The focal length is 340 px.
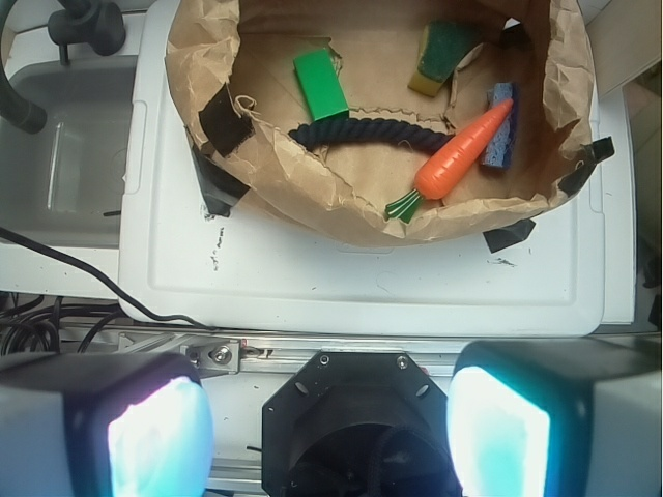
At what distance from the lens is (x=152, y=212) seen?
0.288 metres

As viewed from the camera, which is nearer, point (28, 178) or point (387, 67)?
point (387, 67)

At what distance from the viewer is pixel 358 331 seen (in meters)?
0.280

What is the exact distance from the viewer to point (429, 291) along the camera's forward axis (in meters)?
0.281

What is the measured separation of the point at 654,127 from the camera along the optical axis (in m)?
0.282

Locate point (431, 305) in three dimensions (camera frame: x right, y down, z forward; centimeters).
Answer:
(9.6, 4.3, 28.0)

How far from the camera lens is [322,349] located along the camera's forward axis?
0.280m

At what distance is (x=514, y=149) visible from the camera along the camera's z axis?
265mm

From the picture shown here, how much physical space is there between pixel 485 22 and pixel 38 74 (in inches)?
17.05

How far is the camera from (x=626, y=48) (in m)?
0.243

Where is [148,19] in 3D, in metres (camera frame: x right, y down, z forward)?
(-0.155, -0.218, 0.299)

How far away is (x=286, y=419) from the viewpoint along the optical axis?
0.261 meters

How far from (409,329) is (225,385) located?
0.162 metres

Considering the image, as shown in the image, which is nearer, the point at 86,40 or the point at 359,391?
the point at 359,391

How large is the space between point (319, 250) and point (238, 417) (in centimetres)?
15.8

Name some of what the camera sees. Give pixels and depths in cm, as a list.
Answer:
- green block (320, 85): 27.2 cm
- white plastic lid (363, 279): 28.2 cm
- grey tub (62, 167): 37.1 cm

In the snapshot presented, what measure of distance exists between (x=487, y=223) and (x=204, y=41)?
0.612 feet

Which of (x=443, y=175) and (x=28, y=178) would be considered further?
(x=28, y=178)
